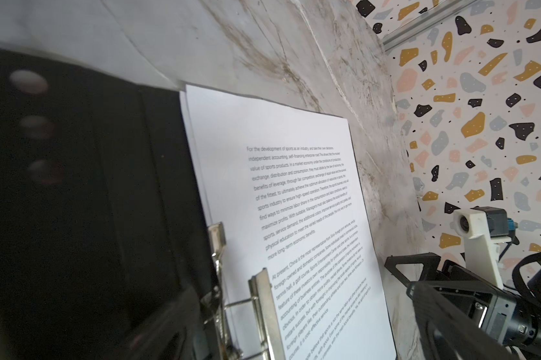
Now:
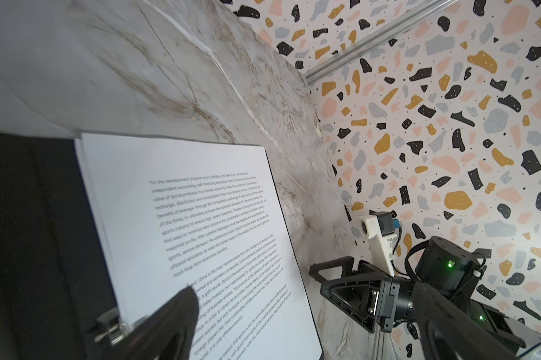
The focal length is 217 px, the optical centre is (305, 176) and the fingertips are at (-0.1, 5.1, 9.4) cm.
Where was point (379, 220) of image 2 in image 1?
[489, 218]
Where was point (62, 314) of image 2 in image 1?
[170, 292]
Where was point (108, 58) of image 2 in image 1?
[207, 1]
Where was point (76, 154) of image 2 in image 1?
[181, 109]
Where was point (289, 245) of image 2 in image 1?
[369, 233]
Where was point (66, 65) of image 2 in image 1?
[170, 6]
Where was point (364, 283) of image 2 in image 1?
[467, 293]
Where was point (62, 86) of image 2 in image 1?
[167, 30]
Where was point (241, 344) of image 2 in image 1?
[326, 340]
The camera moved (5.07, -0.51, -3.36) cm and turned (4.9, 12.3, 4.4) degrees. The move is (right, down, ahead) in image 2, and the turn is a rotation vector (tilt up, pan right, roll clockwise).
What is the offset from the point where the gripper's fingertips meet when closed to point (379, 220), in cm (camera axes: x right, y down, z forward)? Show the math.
Match in image 1: (489, 218)
Lens distortion: small
Corrected for the turn = (489, 218) rotated by (-4.9, -12.3, -4.4) degrees = (425, 219)
Disparity in x = 425 - 379 = 46 px
Pixels from centre = 425 - 305 = 120 px
Depth = (focal length * move right - pixels from centre * move ahead) / disparity = (217 * 5.07 - 120 * (-3.36)) / 46 = (1100.19 - (-403.2)) / 46 = 1503.39 / 46 = 32.7 cm
Right of the camera ~ 11.2 cm
Down from the camera ~ 6.3 cm
Offset = (right, down, depth) - fingertips = (11.2, 6.3, 32.7) - (-0.1, 5.1, 9.4) = (11.3, 1.2, 23.3) cm
Would closing now pinch that exact spot? no
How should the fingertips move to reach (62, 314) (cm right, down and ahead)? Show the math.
Match in image 1: (170, 292)
Lens distortion: small
Corrected for the turn = (170, 292) rotated by (-4.9, -12.3, -4.4) degrees = (96, 357)
Disparity in y = 357 - 314 = 43 px
Pixels from centre = 357 - 176 = 181 px
Depth = (focal length * move down - pixels from centre * move ahead) / disparity = (217 * (-0.51) - 181 * (-3.36)) / 43 = (-110.67 - (-608.16)) / 43 = 497.49 / 43 = 11.6 cm
Right of the camera ~ -13.1 cm
Down from the camera ~ 6.9 cm
Offset = (right, down, depth) - fingertips = (-13.1, 6.9, 11.6) - (-0.1, 5.1, 9.4) = (-13.0, 1.8, 2.2) cm
Would closing now pinch that exact spot? no
